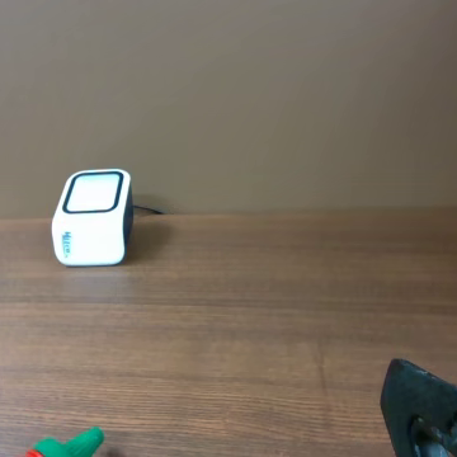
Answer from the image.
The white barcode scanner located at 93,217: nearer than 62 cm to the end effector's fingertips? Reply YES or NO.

YES

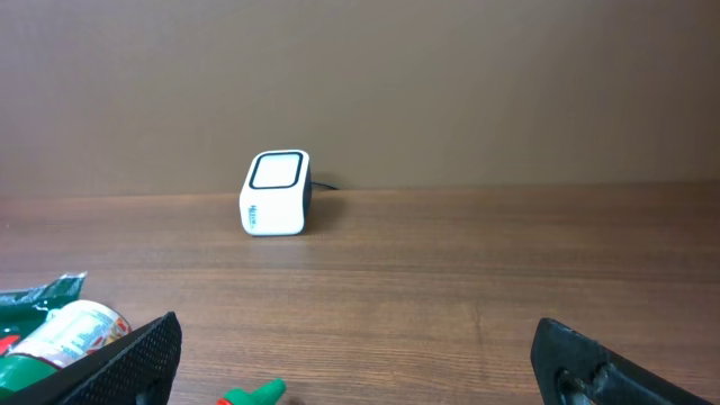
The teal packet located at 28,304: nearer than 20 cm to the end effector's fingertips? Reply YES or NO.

NO

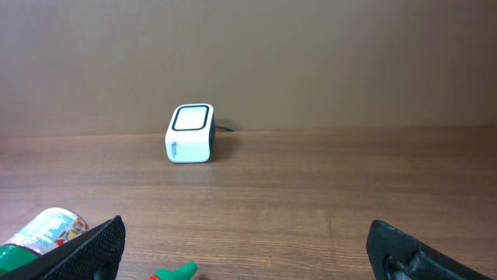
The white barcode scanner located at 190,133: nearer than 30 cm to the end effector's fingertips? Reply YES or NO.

NO

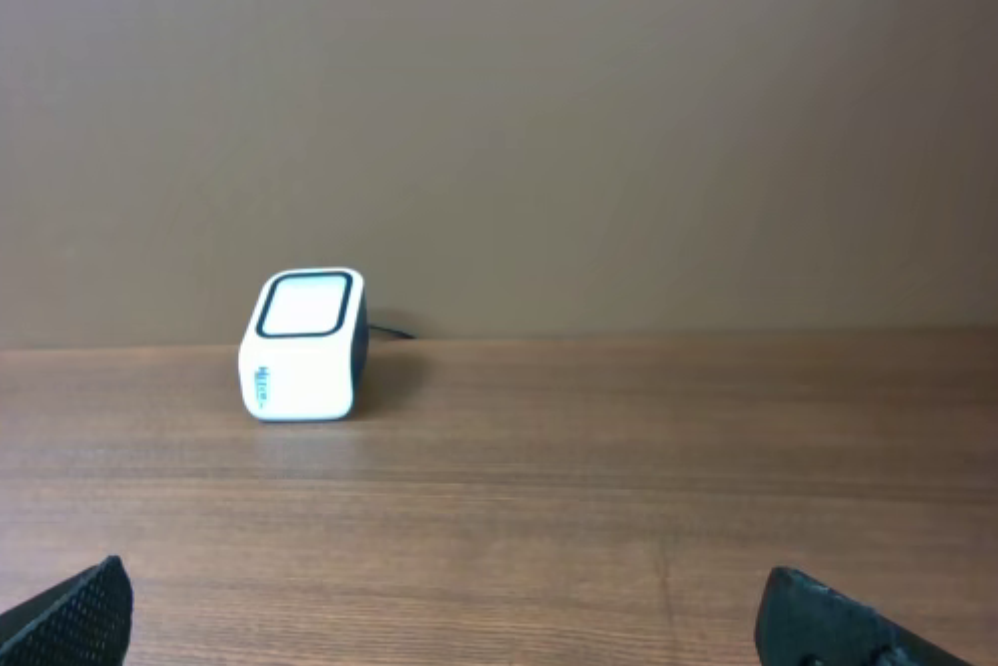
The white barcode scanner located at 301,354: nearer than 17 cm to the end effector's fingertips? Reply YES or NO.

NO

